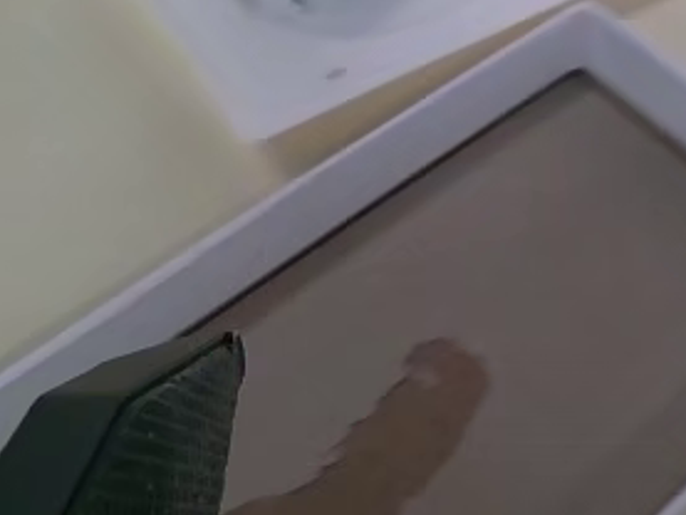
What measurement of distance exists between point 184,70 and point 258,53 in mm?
17

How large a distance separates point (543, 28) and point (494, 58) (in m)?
0.015

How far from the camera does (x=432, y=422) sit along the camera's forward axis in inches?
7.19

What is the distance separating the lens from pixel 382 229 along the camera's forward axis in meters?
0.208

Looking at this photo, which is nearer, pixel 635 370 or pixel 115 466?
pixel 115 466

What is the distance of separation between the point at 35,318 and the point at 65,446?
5.16 inches

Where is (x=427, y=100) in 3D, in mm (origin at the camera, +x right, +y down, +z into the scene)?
(18, -34, 211)

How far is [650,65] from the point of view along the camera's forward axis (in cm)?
21.5

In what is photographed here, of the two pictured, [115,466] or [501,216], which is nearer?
[115,466]

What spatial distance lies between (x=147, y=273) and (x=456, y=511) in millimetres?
78

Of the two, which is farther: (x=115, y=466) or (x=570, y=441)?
(x=570, y=441)

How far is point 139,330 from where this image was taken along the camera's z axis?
19.2 centimetres

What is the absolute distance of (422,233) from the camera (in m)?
0.207

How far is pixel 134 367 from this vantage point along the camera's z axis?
87 mm

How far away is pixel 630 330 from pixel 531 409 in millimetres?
27

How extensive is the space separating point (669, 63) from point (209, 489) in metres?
0.161

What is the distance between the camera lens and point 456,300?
19.7 cm

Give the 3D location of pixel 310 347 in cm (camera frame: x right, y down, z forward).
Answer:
(-0.6, 1.8, 19.4)

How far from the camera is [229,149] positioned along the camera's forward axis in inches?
8.64

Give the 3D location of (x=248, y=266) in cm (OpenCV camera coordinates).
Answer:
(-1.8, 0.2, 20.1)

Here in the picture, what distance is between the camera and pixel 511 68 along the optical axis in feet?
0.716
